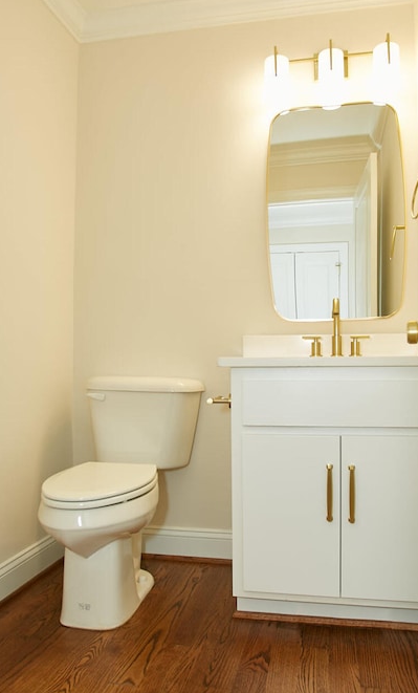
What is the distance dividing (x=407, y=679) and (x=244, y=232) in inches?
64.6

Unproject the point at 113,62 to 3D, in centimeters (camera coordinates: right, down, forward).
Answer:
(-41, -123, 263)

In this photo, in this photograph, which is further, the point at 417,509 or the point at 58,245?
the point at 58,245

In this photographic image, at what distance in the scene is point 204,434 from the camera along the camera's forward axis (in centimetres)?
247

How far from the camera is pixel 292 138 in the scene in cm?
241

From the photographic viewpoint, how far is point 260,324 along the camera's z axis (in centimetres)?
244

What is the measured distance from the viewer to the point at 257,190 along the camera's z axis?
8.13 ft

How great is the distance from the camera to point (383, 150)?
92.4 inches

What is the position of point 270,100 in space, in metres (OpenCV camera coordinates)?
(0.25, -0.99, 2.46)

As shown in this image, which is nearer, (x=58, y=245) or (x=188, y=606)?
(x=188, y=606)

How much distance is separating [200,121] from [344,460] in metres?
1.52

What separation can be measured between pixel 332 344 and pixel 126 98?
1.38 m

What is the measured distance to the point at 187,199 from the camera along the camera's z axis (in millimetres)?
2531

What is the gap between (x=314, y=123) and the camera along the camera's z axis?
7.86ft

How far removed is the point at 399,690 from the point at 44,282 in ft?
5.84

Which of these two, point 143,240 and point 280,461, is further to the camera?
point 143,240

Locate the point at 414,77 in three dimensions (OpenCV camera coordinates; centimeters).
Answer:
(79, -104, 236)

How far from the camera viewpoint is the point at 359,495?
1839 millimetres

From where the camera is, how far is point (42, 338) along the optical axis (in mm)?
2355

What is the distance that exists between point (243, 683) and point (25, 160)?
1.84 m

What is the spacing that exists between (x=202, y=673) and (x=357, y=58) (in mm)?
2225
